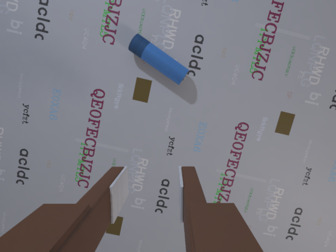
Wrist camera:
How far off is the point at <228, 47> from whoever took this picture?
Approximately 9.4 inches.
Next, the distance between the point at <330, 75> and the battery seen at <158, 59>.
Approximately 8.3 inches.
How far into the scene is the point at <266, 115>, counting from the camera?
Approximately 9.8 inches.
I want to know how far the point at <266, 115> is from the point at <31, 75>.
Approximately 11.5 inches.
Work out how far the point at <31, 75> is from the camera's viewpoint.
Approximately 9.8 inches.
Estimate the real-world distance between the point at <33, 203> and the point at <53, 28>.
Approximately 8.7 inches.
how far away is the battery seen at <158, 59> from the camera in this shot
Approximately 8.8 inches.
